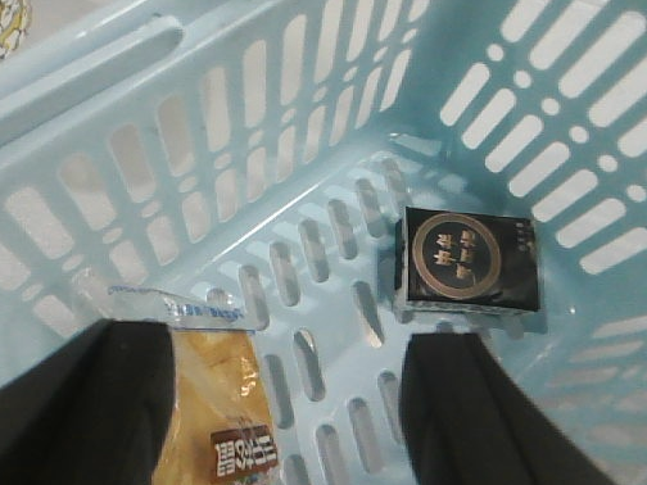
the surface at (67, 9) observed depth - 387 millimeters
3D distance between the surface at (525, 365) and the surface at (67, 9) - 346 millimeters
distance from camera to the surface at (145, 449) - 94 millimeters
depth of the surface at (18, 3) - 354 millimeters
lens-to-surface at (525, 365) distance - 351 millimeters
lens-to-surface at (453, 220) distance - 345 millimeters
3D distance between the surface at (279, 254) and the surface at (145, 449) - 260 millimeters
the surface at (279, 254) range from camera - 353 millimeters
